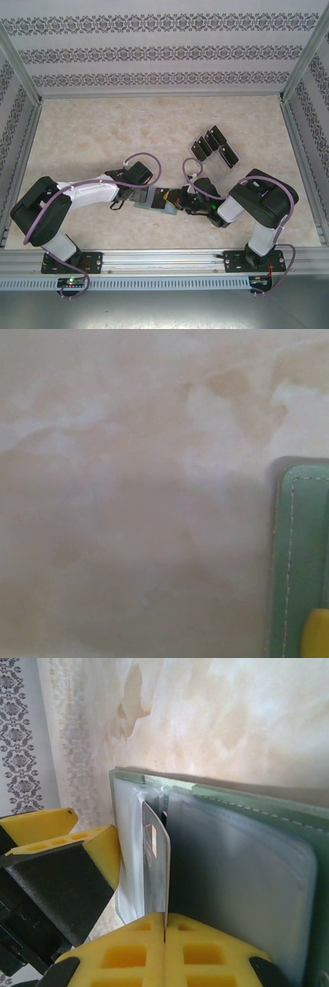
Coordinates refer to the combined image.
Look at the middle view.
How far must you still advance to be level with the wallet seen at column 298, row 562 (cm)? 0.9 cm.
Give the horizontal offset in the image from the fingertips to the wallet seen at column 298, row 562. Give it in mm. Right by 46 mm.
